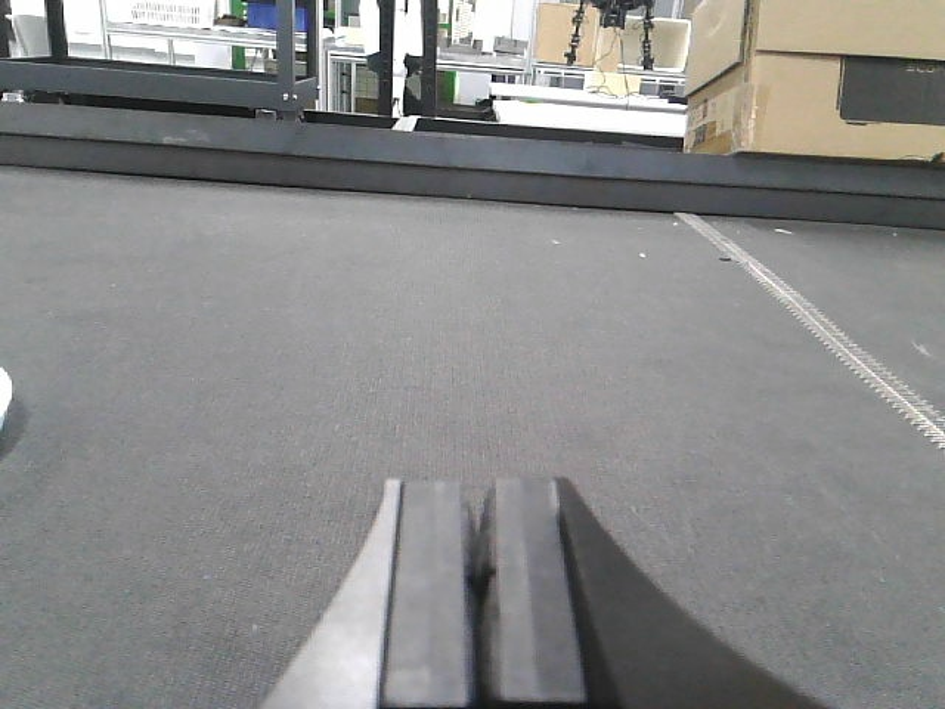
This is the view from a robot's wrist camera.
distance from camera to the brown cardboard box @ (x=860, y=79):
90.0 centimetres.
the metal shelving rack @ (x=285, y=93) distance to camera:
156.9 centimetres.
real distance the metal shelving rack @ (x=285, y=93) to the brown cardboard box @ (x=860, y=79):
111.7 centimetres.
